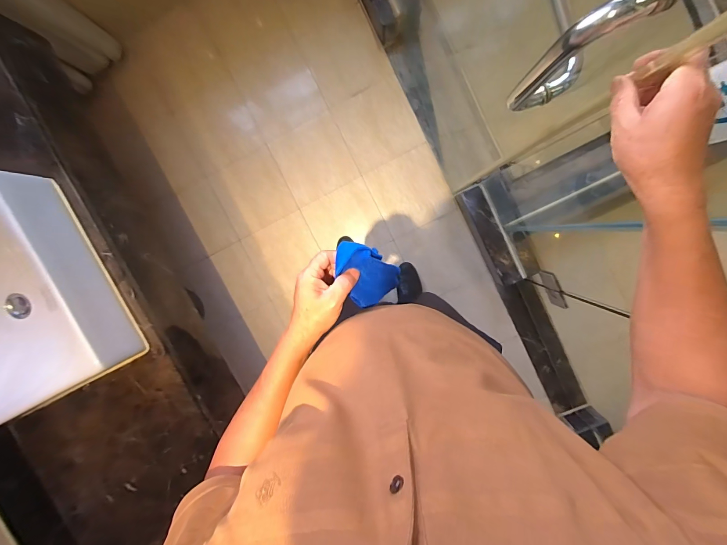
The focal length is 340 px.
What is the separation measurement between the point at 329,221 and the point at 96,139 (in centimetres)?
77.8

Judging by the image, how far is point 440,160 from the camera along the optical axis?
1357 mm

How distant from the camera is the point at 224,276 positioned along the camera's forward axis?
1.459 metres

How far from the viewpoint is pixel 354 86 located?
1356 mm

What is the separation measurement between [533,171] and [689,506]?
1395 mm

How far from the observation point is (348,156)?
54.05 inches

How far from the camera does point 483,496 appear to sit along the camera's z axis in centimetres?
21.2

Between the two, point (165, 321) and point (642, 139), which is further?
point (165, 321)

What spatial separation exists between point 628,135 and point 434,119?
1.122 m

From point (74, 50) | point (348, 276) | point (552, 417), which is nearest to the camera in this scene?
point (552, 417)

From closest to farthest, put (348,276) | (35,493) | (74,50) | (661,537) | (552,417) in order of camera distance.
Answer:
(661,537) < (552,417) < (348,276) < (35,493) < (74,50)

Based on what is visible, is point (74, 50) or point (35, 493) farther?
point (74, 50)

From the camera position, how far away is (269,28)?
1350 millimetres

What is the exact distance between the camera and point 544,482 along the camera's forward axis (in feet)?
0.735

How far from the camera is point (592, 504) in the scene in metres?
0.217

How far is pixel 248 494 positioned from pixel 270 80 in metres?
1.502

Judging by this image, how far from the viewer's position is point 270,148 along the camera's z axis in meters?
1.392

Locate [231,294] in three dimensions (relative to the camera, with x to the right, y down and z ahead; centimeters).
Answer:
(-57.5, 9.4, 147.1)

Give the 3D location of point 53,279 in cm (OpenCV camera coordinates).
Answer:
(-61.4, 1.3, 67.0)

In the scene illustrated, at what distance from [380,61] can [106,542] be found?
5.798 feet

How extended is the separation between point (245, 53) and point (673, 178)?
1532mm

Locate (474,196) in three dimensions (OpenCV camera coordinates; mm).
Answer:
(408, -279, 1240)
